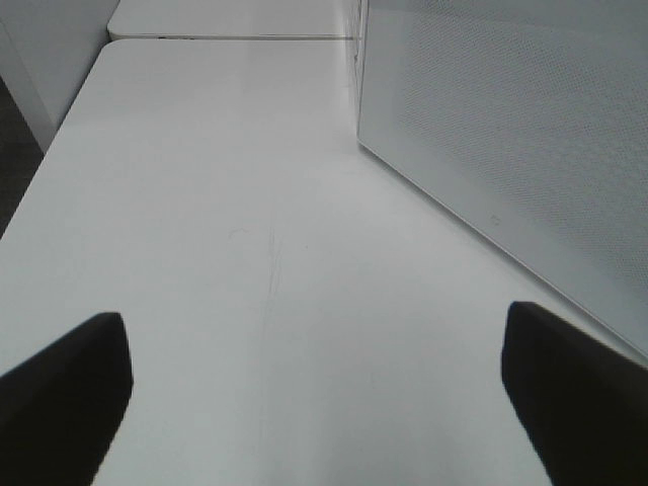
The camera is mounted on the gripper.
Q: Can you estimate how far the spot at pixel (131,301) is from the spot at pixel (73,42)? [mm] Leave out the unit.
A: 376
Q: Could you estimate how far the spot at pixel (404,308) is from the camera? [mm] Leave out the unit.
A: 408
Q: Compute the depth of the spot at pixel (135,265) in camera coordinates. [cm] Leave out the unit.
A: 43.7
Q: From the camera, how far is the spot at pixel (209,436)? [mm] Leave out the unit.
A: 339
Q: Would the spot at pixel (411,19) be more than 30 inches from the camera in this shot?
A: No
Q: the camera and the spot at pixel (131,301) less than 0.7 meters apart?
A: Yes
